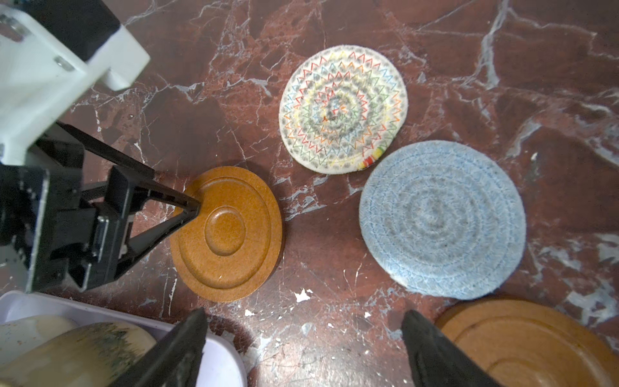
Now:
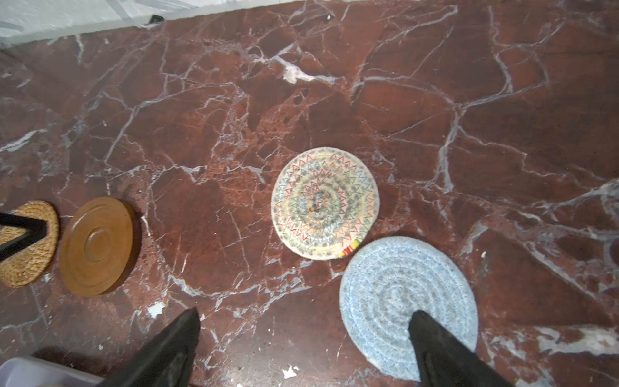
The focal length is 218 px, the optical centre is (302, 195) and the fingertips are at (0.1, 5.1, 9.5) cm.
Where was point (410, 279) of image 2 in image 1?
[443, 187]
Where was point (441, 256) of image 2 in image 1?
[482, 158]
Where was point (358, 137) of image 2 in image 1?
[382, 33]
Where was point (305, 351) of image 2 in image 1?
[319, 272]
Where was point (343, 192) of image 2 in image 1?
[364, 95]
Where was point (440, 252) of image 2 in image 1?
[481, 154]
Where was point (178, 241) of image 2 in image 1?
[176, 166]
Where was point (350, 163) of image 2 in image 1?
[372, 61]
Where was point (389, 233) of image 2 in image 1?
[418, 140]
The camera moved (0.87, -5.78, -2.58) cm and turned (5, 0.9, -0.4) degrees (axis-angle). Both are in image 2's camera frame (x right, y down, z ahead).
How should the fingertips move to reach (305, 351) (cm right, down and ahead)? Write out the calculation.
Same point in image 1: (319, 272)
Lens distortion: small, but non-square pixels can throw off triangulation
Estimated depth ≈ 19.8 cm
Right of the camera ≈ 0.3 cm
Down from the camera ≈ 13.2 cm
Offset = (right, down, depth) − fingertips = (0.3, 13.2, 19.8) − (0.1, 5.1, 9.5) = (0.2, 8.1, 10.3) cm
Is that point where the fingertips would close? no
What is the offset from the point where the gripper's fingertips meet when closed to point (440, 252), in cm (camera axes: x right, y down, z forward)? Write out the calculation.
Same point in image 1: (481, 154)
Lens distortion: small, but non-square pixels can throw off triangulation
Estimated depth ≈ 18.5 cm
Right of the camera ≈ 11.8 cm
Down from the camera ≈ 4.5 cm
Offset = (right, down, depth) − fingertips = (11.8, 4.5, 18.5) − (0.1, 5.1, 9.5) = (11.7, -0.6, 9.0) cm
Is that point where the fingertips would close? no
